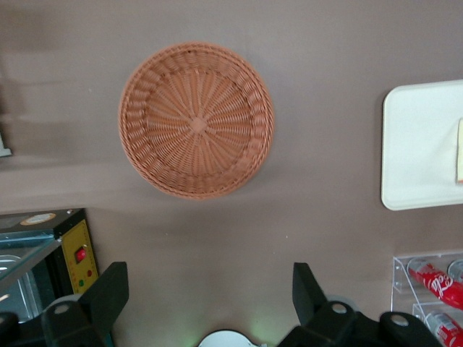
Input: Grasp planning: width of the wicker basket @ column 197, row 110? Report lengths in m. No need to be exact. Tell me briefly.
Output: Something like 0.29 meters.
